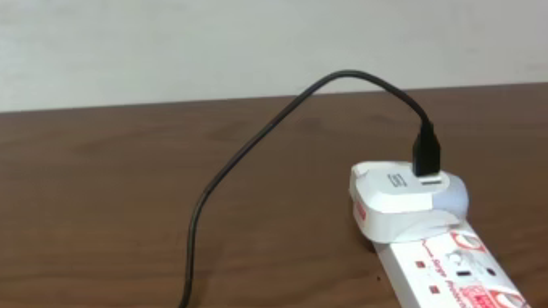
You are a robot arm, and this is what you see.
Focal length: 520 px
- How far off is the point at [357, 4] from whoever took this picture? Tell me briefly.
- The range from the camera to the point at [357, 4] is 0.585 m.
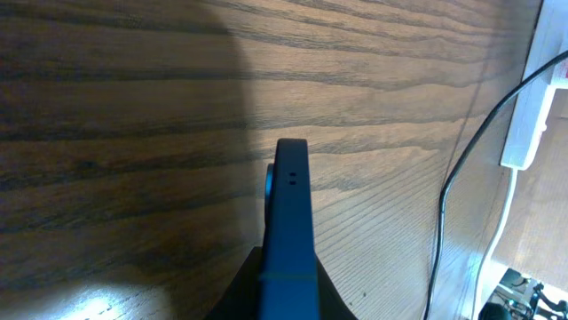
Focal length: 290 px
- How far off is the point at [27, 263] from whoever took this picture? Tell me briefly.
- The range from the camera to the point at [27, 263] is 0.067 m.
